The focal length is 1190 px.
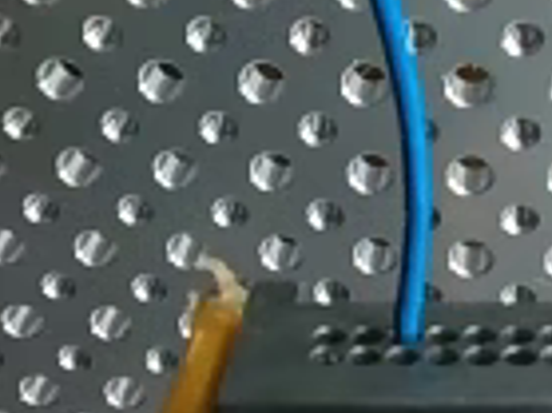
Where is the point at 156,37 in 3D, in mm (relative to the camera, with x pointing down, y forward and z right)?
(-32, 232, -23)

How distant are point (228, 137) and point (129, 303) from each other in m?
0.049

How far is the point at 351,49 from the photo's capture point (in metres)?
0.225

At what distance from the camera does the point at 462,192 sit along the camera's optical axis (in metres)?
0.239

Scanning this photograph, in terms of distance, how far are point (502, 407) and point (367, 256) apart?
0.502 feet

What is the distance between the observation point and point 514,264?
9.67 inches

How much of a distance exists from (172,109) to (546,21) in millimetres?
75

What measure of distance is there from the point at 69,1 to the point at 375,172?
0.224ft

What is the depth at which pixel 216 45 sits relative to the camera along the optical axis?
0.232 meters

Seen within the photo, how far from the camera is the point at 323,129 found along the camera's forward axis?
0.240 meters

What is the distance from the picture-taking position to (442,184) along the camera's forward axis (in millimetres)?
238

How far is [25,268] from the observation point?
26.9 centimetres

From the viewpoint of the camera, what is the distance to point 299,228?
0.250 m

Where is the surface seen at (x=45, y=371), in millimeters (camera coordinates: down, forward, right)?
(38, 284, -52)

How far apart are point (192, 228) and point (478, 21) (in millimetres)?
77

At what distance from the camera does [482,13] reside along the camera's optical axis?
8.53 inches

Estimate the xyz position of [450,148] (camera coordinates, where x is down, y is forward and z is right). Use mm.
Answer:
(-11, 233, 34)
